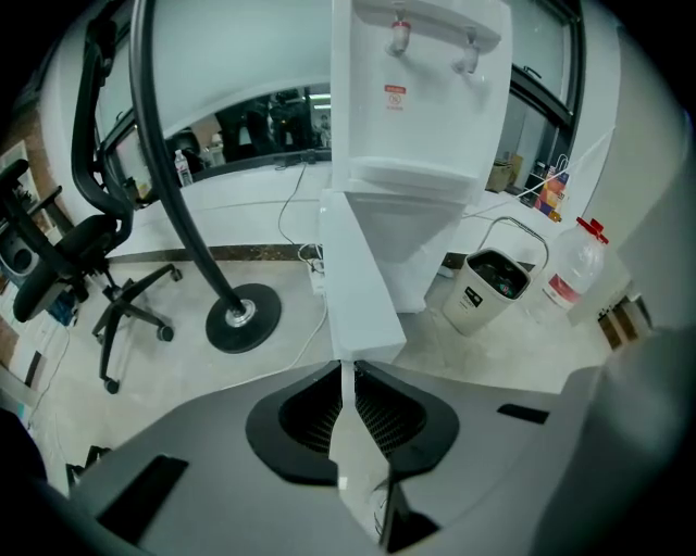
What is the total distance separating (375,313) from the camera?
0.366 ft

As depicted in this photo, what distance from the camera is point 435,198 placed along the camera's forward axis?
26.3cm

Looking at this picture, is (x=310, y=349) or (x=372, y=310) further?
(x=310, y=349)

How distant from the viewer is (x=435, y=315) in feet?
1.780

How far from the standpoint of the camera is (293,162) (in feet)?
1.751

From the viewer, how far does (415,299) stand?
0.532m

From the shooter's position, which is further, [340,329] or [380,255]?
[380,255]

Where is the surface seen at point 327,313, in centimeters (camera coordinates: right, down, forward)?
(-6.5, 11.3, 54.0)

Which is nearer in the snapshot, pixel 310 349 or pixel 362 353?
pixel 362 353

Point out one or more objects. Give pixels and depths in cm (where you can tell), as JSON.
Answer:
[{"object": "door", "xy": [358, 283], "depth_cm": 12.5}, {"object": "dispenser", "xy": [419, 98]}]

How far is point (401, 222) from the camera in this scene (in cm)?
34.7

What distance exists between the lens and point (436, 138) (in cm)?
21.0

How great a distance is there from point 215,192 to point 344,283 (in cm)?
74.6

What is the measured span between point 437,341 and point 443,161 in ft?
1.621

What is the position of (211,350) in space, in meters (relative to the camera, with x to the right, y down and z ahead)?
(-0.443, 0.231, 0.423)

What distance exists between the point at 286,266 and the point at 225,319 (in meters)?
0.329

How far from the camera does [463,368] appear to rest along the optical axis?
0.404 meters
